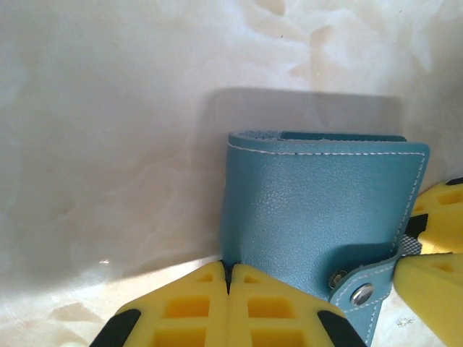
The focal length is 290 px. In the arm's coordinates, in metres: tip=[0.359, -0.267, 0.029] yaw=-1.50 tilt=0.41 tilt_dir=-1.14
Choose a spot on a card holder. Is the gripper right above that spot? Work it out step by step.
Card holder: pixel (311, 216)
Where the gripper would land: (215, 258)
Error right in the image ≈ 0.027 m
Error up in the image ≈ 0.021 m
Image right, in the arm's axes = (cos(yaw), sin(yaw)) = (cos(-1.50), sin(-1.50)) = (0.071, -0.997)
Image up, in the arm's axes = (-sin(yaw), cos(yaw)) = (0.997, 0.071)
Move = error right × image right + error up × image up = 0.027 × (0.071, -0.997) + 0.021 × (0.997, 0.071) = (0.023, -0.025) m
Target = tip + move = (0.359, -0.267) + (0.023, -0.025) = (0.382, -0.292) m
Distance to move = √(0.023² + (-0.025)²) = 0.034 m
Lined up (within 0.02 m)? 0.034 ≥ 0.02, so no
